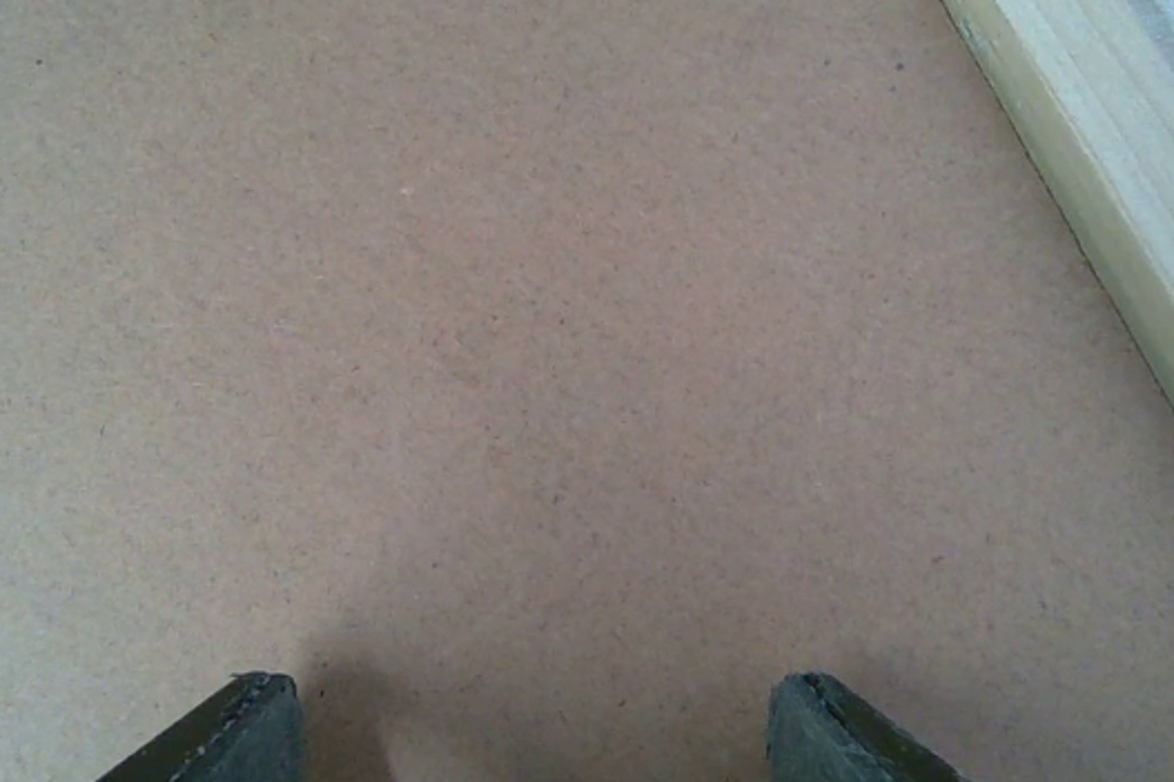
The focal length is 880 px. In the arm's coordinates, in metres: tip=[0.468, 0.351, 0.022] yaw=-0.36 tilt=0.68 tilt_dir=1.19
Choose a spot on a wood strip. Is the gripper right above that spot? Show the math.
Wood strip: pixel (1143, 181)
Spot straight below the gripper: (533, 717)
Error right in the picture ~ 0.073 m
Error up in the picture ~ 0.063 m
Picture right, in the arm's axes = (cos(yaw), sin(yaw)) = (cos(-0.36), sin(-0.36)) = (0.936, -0.352)
Picture up, in the arm's axes = (-sin(yaw), cos(yaw)) = (0.352, 0.936)
Move = error right * picture right + error up * picture up = 0.073 * (0.936, -0.352) + 0.063 * (0.352, 0.936) = (0.091, 0.033) m
Target = tip + move = (0.468, 0.351) + (0.091, 0.033) = (0.559, 0.384) m
Length of the move = sqrt(0.091**2 + 0.033**2) = 0.097 m
Lined up (within 0.02 m)? 0.097 >= 0.02, so no
